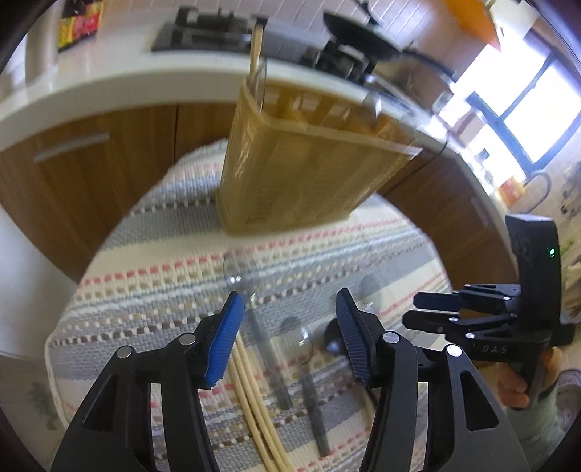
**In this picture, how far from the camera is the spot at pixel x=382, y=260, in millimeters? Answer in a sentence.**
Measured from the camera, the spot at pixel x=382, y=260 is 309 mm away.

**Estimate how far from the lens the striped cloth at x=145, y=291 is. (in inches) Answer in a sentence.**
Seen from the camera, the striped cloth at x=145, y=291 lies at a depth of 6.9 in.

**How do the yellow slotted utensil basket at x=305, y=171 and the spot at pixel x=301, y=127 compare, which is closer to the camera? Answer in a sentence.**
Between the yellow slotted utensil basket at x=305, y=171 and the spot at pixel x=301, y=127, the lens is nearest to the spot at pixel x=301, y=127.

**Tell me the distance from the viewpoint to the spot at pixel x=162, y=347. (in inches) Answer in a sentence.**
The camera is separated from the spot at pixel x=162, y=347 by 6.2 in.

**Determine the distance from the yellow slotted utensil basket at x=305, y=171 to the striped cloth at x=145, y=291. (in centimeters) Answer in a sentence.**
The yellow slotted utensil basket at x=305, y=171 and the striped cloth at x=145, y=291 are 18.1 cm apart.

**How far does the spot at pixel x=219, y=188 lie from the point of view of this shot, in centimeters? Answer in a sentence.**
From where the picture was taken, the spot at pixel x=219, y=188 is about 24.1 cm away.

